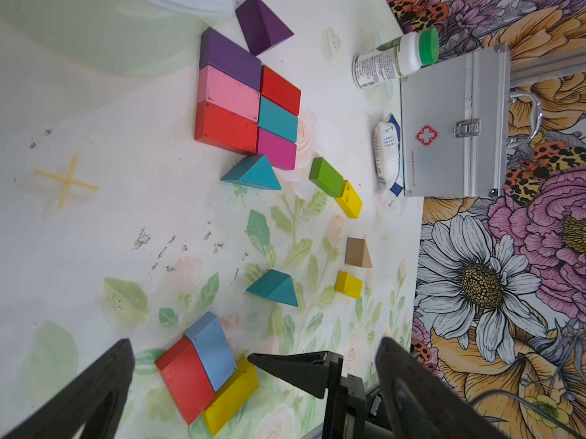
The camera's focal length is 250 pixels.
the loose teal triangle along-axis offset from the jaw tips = 13.6cm
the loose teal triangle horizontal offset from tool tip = 1.6cm to the right
